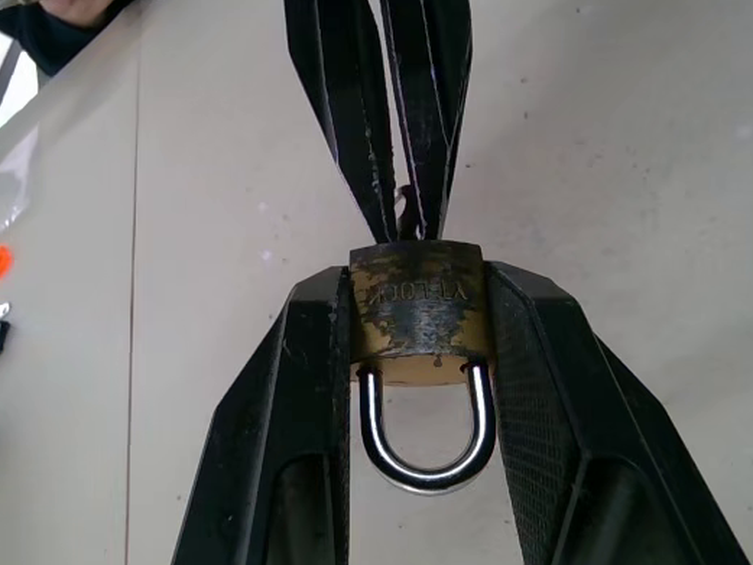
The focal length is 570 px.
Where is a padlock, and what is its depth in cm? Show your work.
Location: (421, 324)
Edge pixels: (418, 241), (427, 494)
Size in the image = sqrt((427 - 418)^2 + (494 - 241)^2) = 253 px
Physical size: about 3.8 cm
Distance = focal length * physical size / size in the image = 570 * 3.8 / 253 = 8.6 cm
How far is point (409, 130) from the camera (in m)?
0.099
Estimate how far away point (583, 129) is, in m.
0.213
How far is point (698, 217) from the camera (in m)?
0.175
